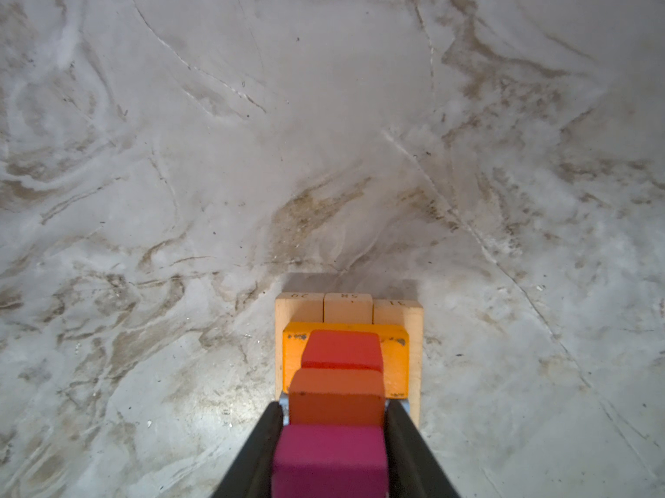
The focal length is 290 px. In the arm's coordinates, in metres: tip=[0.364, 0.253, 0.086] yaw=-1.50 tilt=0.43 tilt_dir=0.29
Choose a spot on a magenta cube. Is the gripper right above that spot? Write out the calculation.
Magenta cube: at (330, 466)
Spot straight below the gripper: (331, 417)
Error right in the picture ~ 0.002 m
Error up in the picture ~ 0.001 m
Picture right, in the arm's axes = (cos(yaw), sin(yaw)) = (cos(-1.50), sin(-1.50)) = (0.071, -0.997)
Picture up, in the arm's axes = (-sin(yaw), cos(yaw)) = (0.997, 0.071)
Move = error right * picture right + error up * picture up = 0.002 * (0.071, -0.997) + 0.001 * (0.997, 0.071) = (0.001, -0.002) m
New position = tip + move = (0.364, 0.253) + (0.001, -0.002) = (0.365, 0.251) m
Distance to move = sqrt(0.001**2 + (-0.002)**2) = 0.002 m
Lined up (within 0.02 m)? 0.002 < 0.02, so yes
